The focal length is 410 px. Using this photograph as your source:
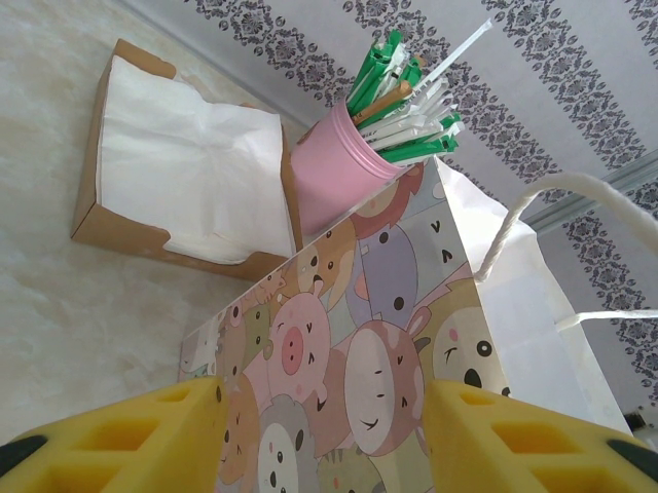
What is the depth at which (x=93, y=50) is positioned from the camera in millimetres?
438

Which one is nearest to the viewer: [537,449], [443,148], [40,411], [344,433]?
[537,449]

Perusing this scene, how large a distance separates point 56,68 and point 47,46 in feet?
0.089

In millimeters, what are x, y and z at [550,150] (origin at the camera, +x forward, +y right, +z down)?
(792, 451, -197)

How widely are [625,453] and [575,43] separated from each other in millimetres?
746

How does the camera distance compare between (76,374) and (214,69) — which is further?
(214,69)

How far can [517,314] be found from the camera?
236 millimetres

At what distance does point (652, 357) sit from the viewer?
0.705 meters

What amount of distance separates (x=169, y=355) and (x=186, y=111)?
25.5cm

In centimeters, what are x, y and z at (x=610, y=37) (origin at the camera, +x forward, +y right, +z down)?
(61.5, 44.3, -32.7)

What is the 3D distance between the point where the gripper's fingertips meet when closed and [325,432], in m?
0.104

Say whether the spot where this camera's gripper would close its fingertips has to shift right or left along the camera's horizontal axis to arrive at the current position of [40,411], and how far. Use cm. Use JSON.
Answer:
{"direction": "left", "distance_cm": 18.5}

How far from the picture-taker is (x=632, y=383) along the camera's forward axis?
71.2 centimetres

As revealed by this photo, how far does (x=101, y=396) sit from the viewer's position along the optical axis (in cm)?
28.8

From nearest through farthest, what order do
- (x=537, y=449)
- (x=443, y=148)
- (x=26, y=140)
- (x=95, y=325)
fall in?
1. (x=537, y=449)
2. (x=95, y=325)
3. (x=26, y=140)
4. (x=443, y=148)

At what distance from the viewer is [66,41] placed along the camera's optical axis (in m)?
0.420

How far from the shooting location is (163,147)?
0.382m

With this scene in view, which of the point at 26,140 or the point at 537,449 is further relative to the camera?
the point at 26,140

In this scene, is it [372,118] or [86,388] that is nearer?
[86,388]

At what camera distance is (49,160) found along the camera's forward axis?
0.346 meters

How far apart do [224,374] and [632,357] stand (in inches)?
30.76

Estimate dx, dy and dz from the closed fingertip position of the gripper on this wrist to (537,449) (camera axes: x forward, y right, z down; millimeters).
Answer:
(-22, 38, 2)

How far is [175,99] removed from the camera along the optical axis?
0.428 metres

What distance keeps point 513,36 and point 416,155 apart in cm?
35.0

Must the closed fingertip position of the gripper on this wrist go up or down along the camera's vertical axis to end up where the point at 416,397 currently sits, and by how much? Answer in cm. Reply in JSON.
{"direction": "down", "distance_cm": 2.2}

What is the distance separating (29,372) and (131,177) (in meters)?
0.167

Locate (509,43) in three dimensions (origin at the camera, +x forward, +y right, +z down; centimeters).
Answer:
(61.6, 28.8, -31.8)
